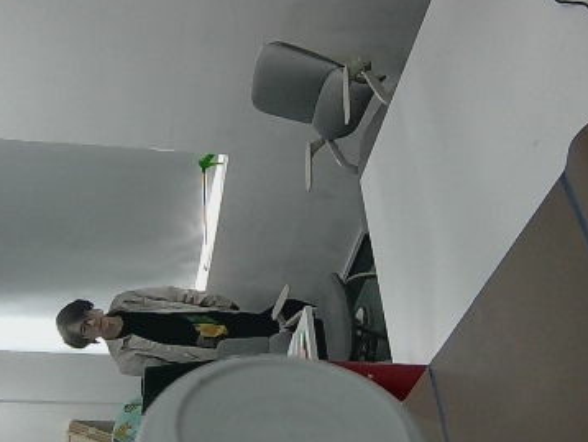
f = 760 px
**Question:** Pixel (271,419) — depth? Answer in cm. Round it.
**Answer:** Roughly 15 cm.

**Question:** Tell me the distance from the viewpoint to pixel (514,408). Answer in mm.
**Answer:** Estimated at 841 mm.

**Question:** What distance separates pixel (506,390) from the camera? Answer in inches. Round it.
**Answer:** I'd say 34 in.

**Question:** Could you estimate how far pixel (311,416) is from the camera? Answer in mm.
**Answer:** That's 151 mm.

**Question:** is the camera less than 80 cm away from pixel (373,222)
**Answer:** no

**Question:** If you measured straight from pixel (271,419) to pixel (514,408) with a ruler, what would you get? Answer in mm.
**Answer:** roughly 752 mm

